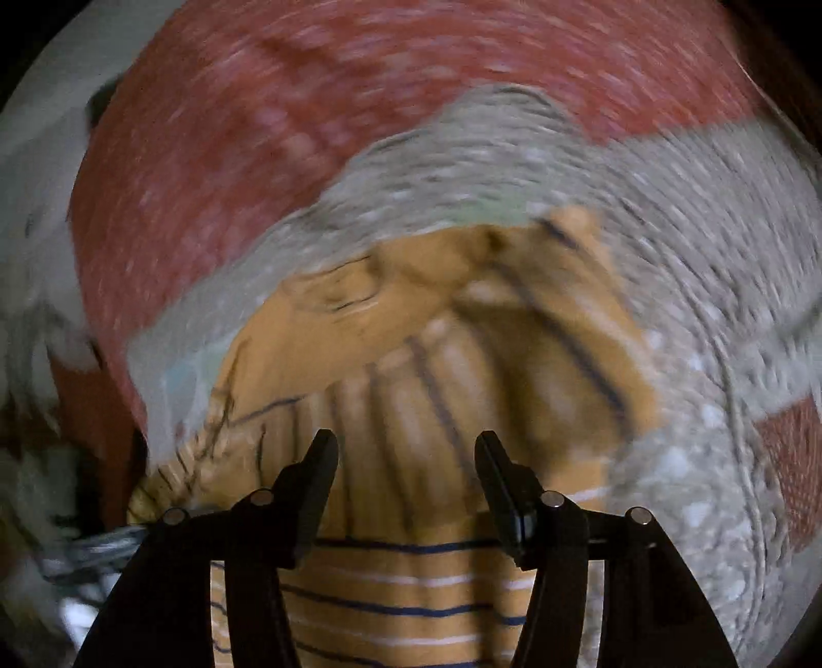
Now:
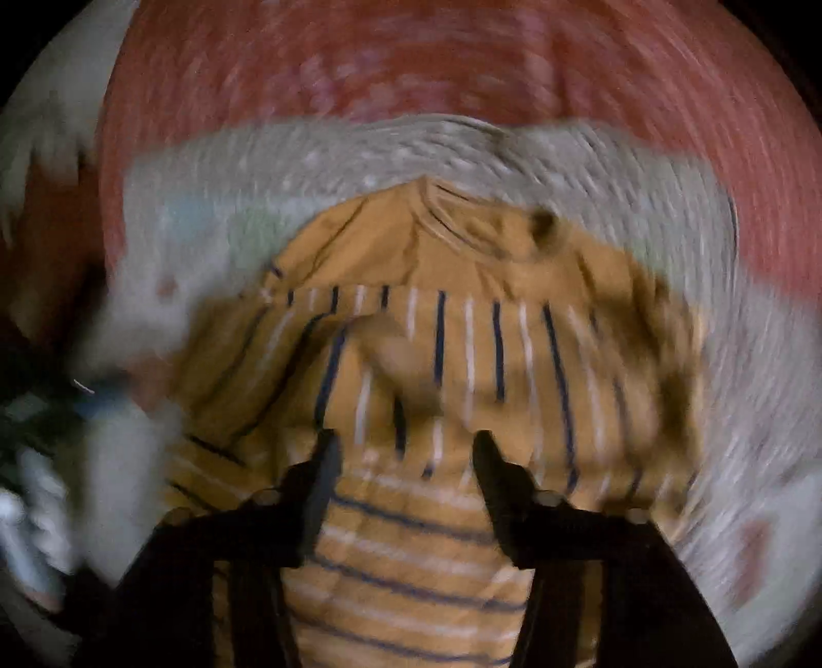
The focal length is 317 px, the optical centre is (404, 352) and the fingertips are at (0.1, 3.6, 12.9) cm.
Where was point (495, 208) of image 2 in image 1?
[342, 268]
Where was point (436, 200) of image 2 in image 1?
[301, 290]
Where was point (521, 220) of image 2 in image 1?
[359, 265]
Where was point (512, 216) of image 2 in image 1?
[353, 266]
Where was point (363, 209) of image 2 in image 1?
[255, 326]
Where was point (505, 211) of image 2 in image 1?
[350, 265]
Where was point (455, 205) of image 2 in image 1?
[315, 284]
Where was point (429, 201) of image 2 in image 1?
[293, 296]
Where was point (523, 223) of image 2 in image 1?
[360, 267]
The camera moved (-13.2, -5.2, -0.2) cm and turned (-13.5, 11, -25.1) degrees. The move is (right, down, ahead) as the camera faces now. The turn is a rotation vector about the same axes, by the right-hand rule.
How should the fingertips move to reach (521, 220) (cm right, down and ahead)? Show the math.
In image 1: (359, 265)
Lens distortion: too large to triangulate
Depth ~ 26.2 cm
Right of the camera ~ 10.8 cm
Down from the camera ~ -12.3 cm
From the fingertips = (right, down, depth) - fingertips = (10.8, -12.3, 26.2) - (0.1, 3.6, 12.9) = (10.7, -15.9, 13.3) cm
If I closed now, would that point be between the fingertips? no
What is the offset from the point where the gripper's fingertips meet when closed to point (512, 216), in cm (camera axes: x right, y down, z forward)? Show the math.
In image 1: (353, 266)
Lens distortion: too large to triangulate
Depth ~ 26.7 cm
Right of the camera ~ 10.1 cm
Down from the camera ~ -12.8 cm
From the fingertips = (right, down, depth) - fingertips = (10.1, -12.8, 26.7) - (0.1, 3.6, 12.9) = (10.0, -16.4, 13.8) cm
If I closed now, would that point be between the fingertips? no
